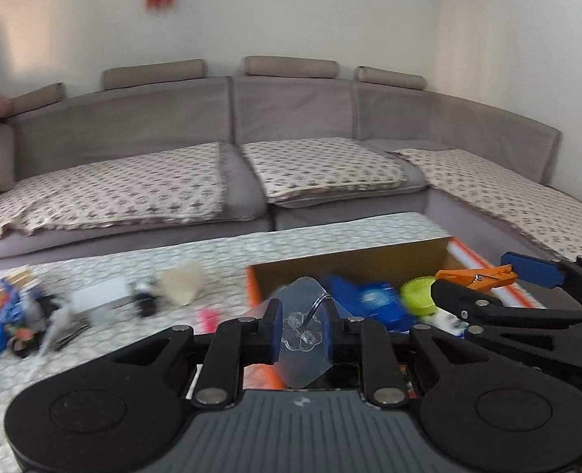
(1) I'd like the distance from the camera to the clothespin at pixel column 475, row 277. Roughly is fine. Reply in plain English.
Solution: It's 7 inches away.
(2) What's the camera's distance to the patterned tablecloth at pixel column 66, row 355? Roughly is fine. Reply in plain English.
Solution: Its depth is about 12 inches.
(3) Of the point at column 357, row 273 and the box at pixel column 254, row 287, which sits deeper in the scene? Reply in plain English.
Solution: That would be the point at column 357, row 273.
